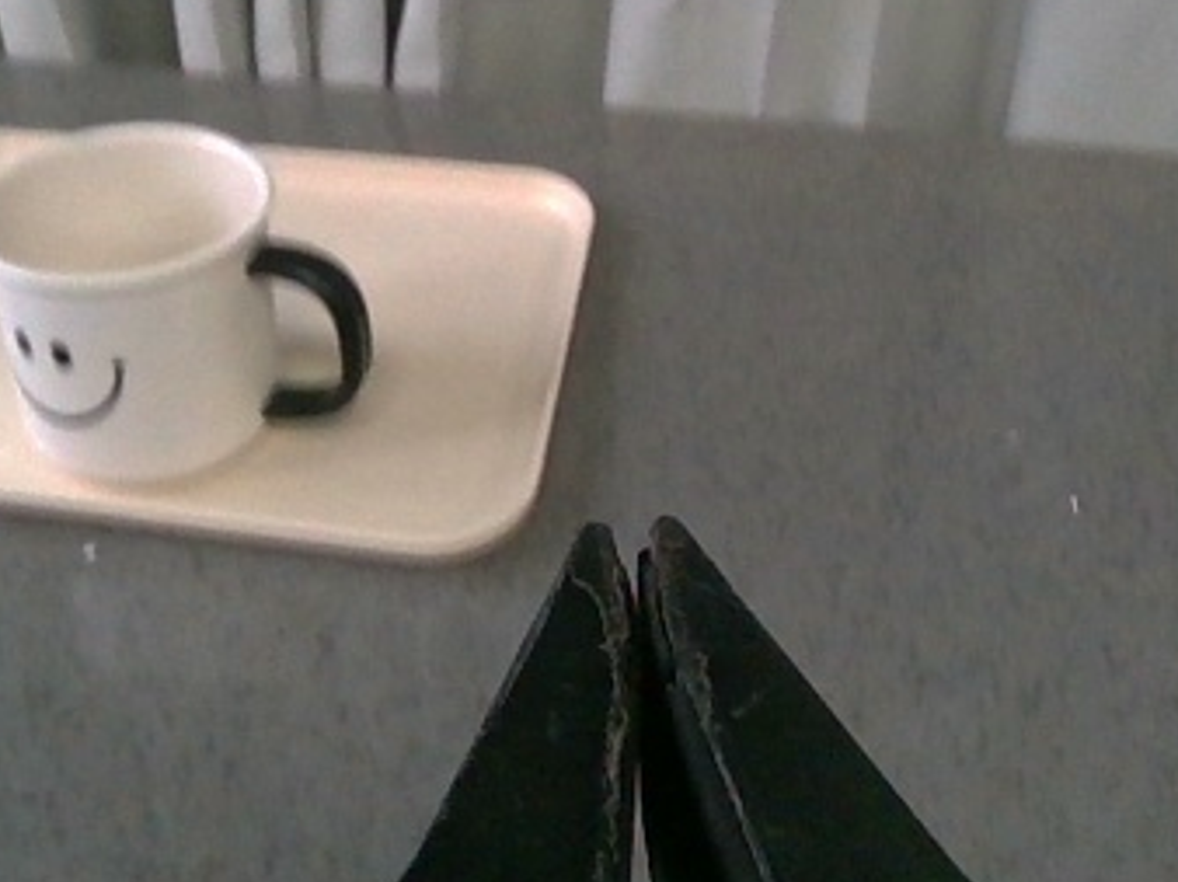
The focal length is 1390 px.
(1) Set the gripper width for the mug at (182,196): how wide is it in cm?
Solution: 9.4 cm
